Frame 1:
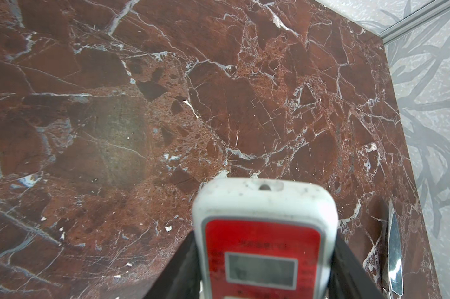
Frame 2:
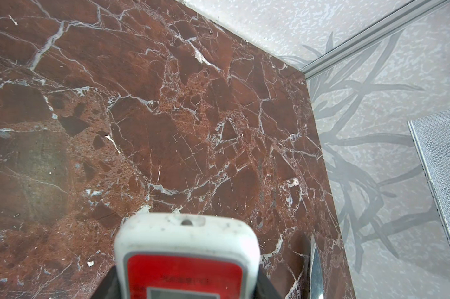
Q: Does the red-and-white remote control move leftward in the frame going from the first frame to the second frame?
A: Yes.
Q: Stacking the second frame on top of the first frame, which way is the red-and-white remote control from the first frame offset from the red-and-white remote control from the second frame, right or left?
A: Right.
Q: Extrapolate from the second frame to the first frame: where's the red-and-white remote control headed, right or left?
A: Right.
